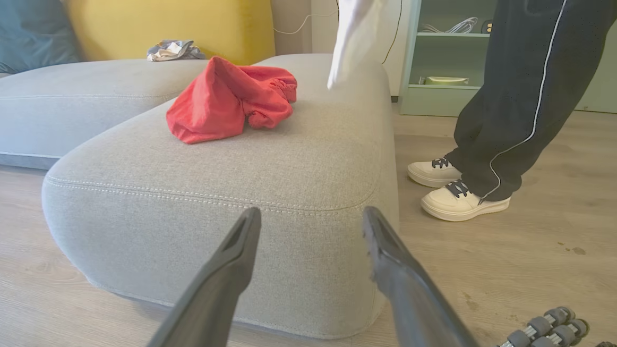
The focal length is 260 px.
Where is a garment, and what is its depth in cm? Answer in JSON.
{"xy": [548, 35], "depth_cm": 46.4}
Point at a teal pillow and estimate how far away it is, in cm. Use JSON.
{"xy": [36, 45], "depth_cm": 115.9}
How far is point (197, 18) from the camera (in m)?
1.12
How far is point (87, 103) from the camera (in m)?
0.77
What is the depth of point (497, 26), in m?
0.57
